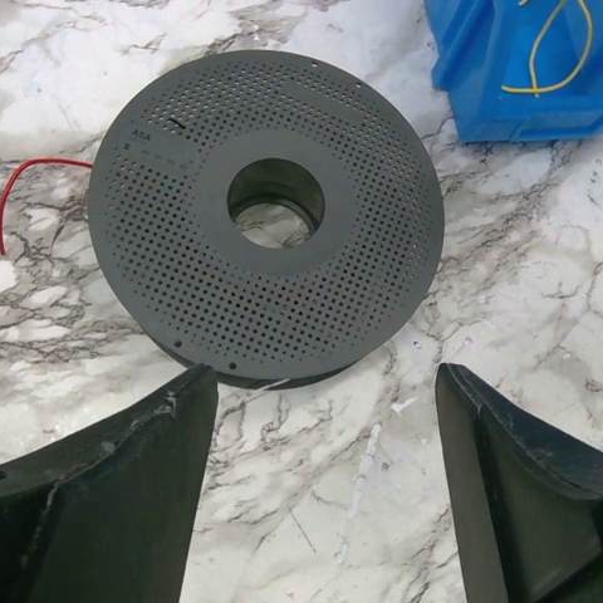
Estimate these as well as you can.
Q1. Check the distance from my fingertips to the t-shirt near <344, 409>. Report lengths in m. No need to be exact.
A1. This photo doesn't show any t-shirt.

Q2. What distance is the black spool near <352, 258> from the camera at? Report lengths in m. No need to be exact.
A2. The depth is 0.31 m.

